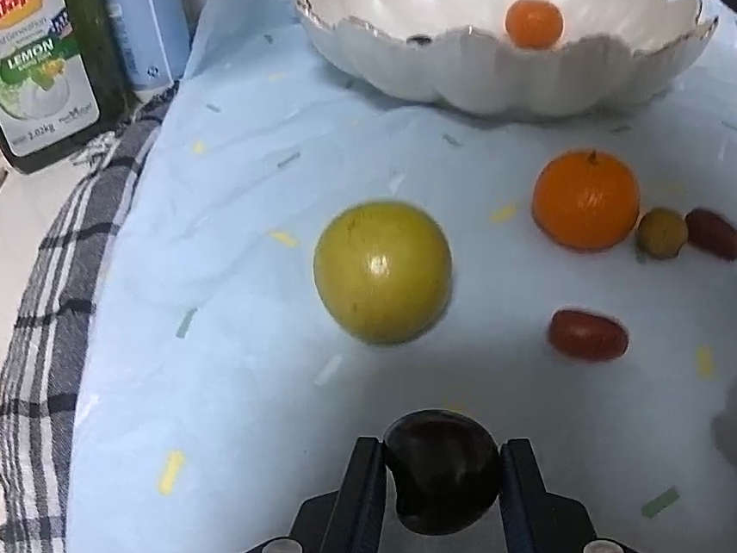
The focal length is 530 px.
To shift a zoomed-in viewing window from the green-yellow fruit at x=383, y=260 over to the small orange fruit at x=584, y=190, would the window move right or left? right
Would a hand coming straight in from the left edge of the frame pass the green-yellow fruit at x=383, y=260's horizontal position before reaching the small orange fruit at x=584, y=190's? yes
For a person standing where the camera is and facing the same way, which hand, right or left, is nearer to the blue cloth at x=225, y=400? left
